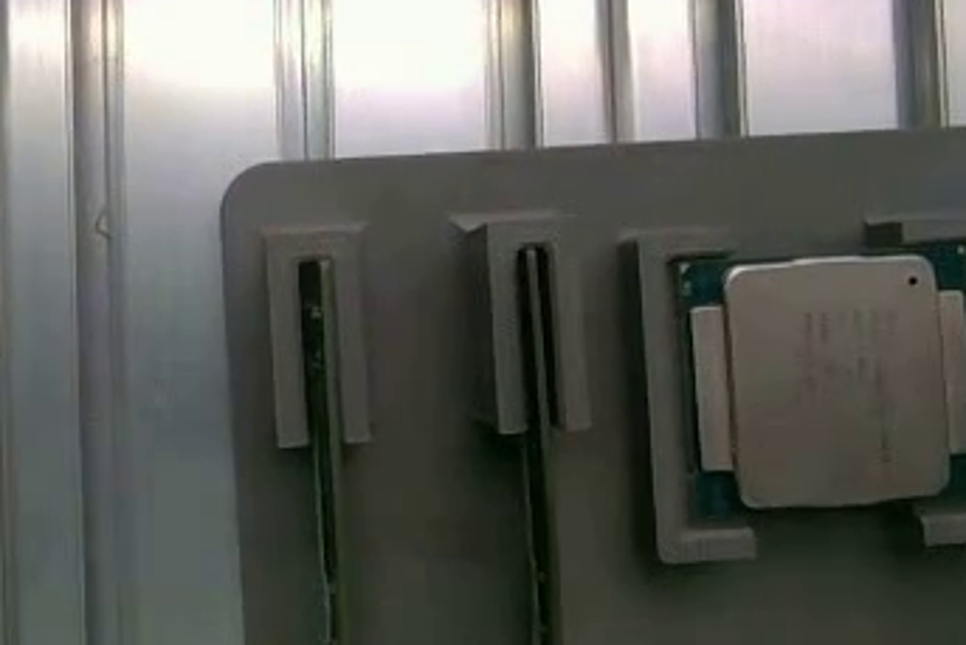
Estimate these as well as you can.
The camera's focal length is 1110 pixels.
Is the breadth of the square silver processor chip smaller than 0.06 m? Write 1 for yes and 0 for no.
1

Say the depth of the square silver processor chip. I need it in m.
0.191

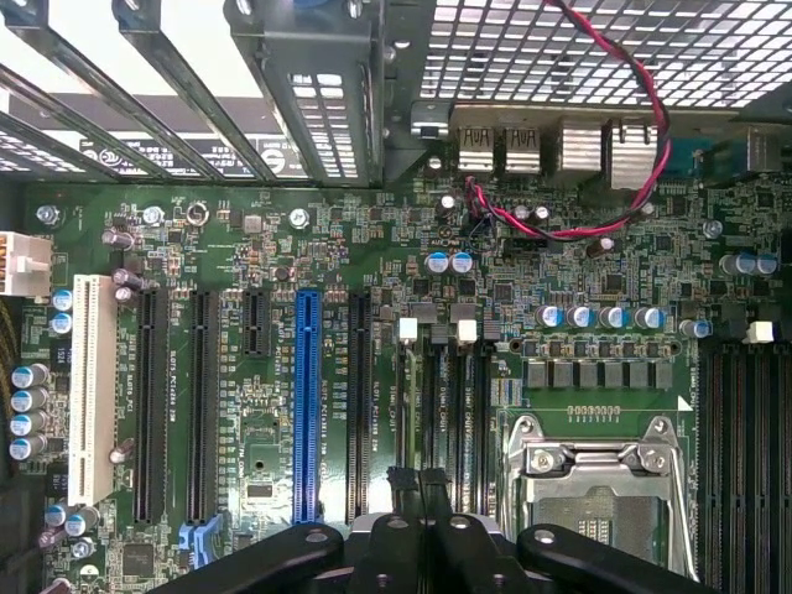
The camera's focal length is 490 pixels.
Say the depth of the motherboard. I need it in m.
0.195

